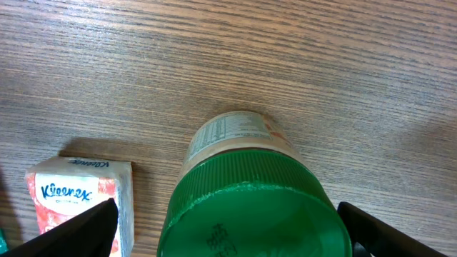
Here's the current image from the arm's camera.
Suppose you tipped the photo onto its side so its top edge faced right. Which of the ribbed green lid near (251,209) or the pale nutrition label near (241,124) would sit nearer the right edge?
[A] the ribbed green lid
[B] the pale nutrition label
B
If the ribbed green lid near (251,209) were perfectly sharp in this shot, would any blur on the pale nutrition label near (241,124) come from it being behind the focus or in front of the focus?
[A] in front of the focus
[B] behind the focus
B
Imagine walking toward the camera from a point far beyond both objects along its line of sight. Which would you reach first, the pale nutrition label near (241,124) or the ribbed green lid near (251,209)?
[A] the ribbed green lid
[B] the pale nutrition label
B
